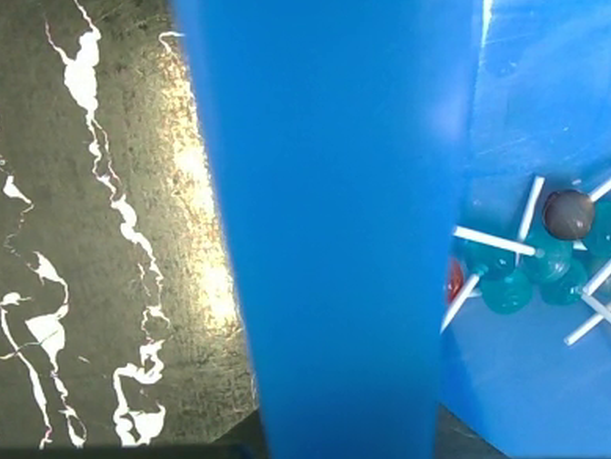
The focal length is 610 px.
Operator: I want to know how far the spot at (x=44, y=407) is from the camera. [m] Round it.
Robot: approximately 0.28 metres
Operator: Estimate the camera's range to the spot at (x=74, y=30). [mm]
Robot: approximately 227 millimetres
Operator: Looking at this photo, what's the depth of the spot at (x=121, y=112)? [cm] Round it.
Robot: approximately 24 centimetres
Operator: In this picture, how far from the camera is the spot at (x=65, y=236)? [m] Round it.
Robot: approximately 0.25 metres
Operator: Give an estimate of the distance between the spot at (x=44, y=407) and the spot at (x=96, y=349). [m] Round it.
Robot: approximately 0.04 metres
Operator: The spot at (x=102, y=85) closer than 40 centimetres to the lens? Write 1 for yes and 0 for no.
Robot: 1
